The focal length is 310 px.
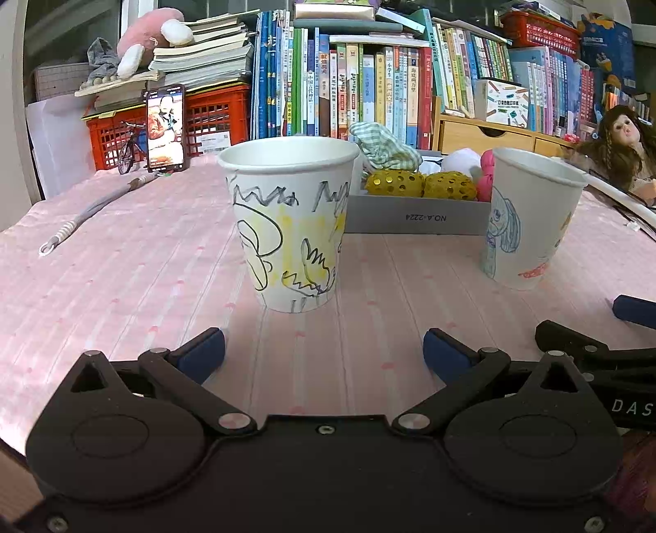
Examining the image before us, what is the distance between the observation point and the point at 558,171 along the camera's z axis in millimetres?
180

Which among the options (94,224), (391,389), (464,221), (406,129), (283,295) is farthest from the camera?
(406,129)

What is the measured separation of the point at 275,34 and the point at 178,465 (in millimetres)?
609

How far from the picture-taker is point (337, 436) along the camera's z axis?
0.055 m

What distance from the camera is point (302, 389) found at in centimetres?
13.2

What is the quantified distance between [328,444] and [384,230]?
0.219m

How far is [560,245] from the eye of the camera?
0.252 m

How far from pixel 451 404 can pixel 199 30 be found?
0.671m

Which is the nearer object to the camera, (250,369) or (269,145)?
(250,369)

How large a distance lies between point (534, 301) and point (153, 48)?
700 mm

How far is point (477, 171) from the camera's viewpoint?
0.979 ft

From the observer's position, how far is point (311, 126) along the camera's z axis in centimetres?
57.4

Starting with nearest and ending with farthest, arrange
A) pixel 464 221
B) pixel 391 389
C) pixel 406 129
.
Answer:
pixel 391 389 → pixel 464 221 → pixel 406 129

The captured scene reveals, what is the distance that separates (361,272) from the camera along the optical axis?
0.699 ft

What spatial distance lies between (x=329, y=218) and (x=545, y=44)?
0.803 meters

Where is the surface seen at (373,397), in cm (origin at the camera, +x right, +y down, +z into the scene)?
(2.1, 6.3, 12.7)

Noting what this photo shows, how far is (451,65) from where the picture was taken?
0.536 metres

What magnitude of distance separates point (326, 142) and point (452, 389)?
0.504 ft

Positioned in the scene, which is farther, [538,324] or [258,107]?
[258,107]

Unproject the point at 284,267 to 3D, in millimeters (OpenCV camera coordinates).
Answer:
(-22, 5, 159)

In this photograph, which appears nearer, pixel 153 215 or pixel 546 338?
pixel 546 338

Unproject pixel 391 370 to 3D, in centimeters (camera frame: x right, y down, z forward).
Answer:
(3.2, 5.5, 14.0)

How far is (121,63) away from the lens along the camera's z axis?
0.388 metres
